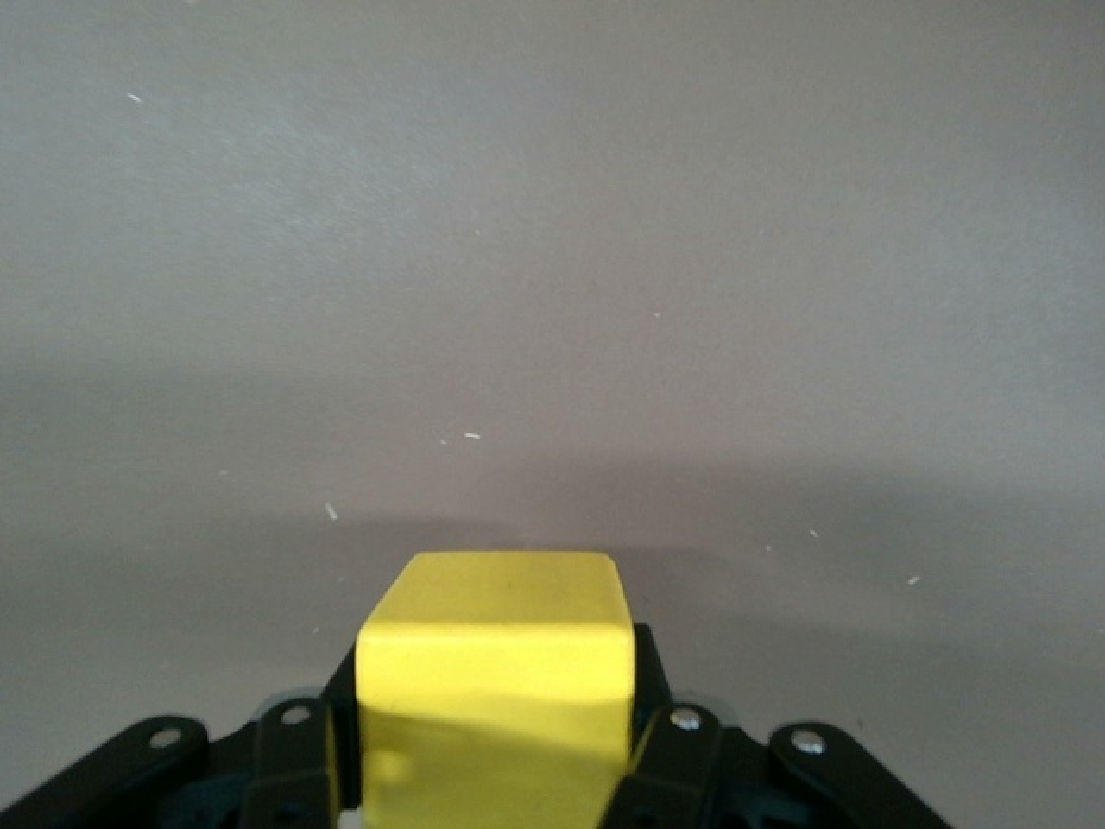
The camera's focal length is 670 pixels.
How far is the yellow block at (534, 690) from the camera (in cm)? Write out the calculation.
Physical size ≈ 5.0 cm
Edges: (358, 690), (632, 690)
Apparent size = 632 - 358 = 274 px
Distance from the camera = focal length × physical size / apparent size = 670 × 5.0 / 274 = 12.2 cm
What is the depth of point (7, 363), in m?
0.21
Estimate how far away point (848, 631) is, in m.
0.22
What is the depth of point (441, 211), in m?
0.20
